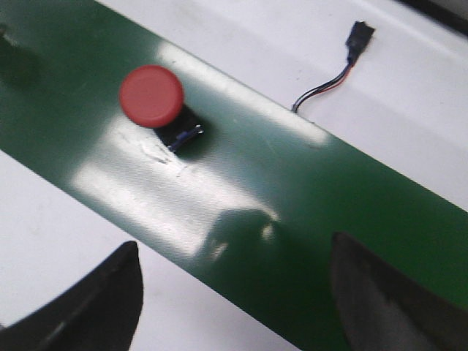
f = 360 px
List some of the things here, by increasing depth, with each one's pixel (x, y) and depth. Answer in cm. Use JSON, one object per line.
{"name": "red round button", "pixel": [151, 96], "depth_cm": 15.9}
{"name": "black cable connector", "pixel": [360, 34], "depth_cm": 34.5}

